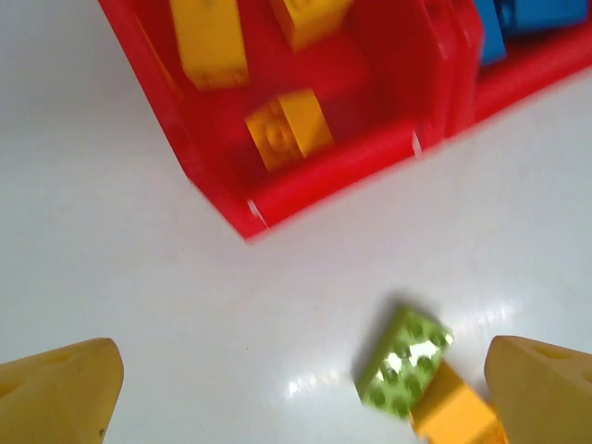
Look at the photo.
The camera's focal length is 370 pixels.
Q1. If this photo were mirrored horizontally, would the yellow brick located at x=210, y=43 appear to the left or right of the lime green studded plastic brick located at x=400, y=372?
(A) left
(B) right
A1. B

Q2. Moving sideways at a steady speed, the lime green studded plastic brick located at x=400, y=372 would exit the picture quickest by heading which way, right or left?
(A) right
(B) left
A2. A

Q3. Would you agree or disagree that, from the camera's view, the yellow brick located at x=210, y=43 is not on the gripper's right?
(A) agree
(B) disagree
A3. A

